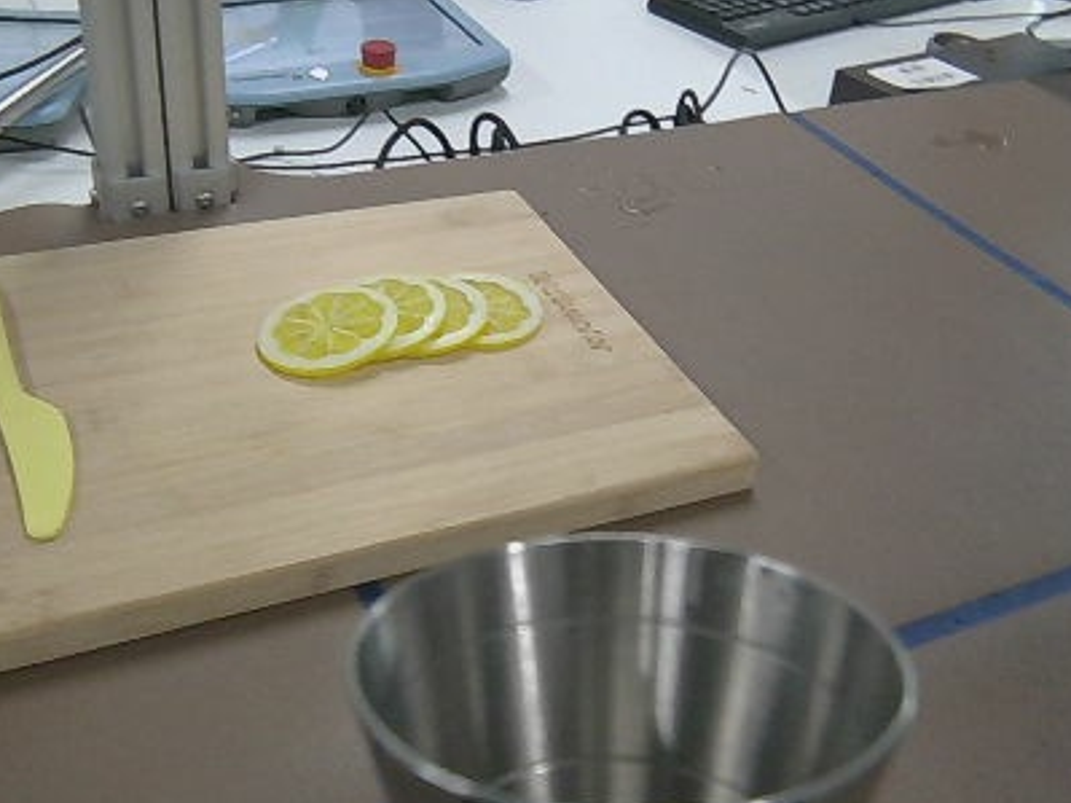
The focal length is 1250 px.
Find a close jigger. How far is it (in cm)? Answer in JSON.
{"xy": [632, 731], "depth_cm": 14.0}
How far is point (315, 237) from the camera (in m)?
0.593
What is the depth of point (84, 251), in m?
0.569
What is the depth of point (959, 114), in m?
0.825
